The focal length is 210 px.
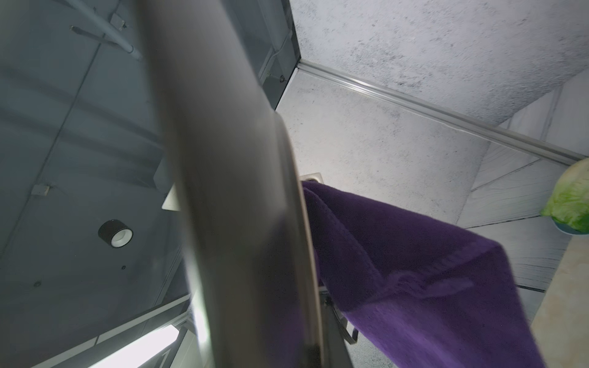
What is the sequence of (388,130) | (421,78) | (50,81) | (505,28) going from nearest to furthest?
(505,28) → (421,78) → (388,130) → (50,81)

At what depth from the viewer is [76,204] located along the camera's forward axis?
1.620 meters

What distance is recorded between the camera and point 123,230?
1.328 metres

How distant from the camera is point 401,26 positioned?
482 millimetres

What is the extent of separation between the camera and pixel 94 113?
1.480 m

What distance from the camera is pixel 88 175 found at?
5.288 feet

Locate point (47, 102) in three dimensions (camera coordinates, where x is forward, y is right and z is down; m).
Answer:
(1.272, -1.504, -0.533)

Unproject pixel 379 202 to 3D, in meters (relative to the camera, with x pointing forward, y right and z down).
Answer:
(0.125, 0.053, 0.005)

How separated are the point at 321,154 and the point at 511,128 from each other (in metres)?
0.535

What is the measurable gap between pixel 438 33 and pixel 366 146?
305 mm

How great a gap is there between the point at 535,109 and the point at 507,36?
21.7 cm

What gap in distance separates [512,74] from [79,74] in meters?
2.110

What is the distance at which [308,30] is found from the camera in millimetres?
612

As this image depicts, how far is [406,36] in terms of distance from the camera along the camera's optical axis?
0.498 metres

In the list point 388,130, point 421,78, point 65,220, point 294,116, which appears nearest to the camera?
point 421,78

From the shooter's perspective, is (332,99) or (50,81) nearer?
(332,99)

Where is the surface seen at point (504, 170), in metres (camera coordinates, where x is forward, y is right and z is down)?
(0.603, 0.624, -0.068)

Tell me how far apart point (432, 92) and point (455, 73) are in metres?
0.081

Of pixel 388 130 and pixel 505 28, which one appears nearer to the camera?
pixel 505 28

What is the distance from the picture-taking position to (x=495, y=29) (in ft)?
1.333

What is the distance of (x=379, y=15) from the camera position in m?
0.483

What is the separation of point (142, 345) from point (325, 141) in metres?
0.782

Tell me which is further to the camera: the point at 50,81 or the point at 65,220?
the point at 65,220
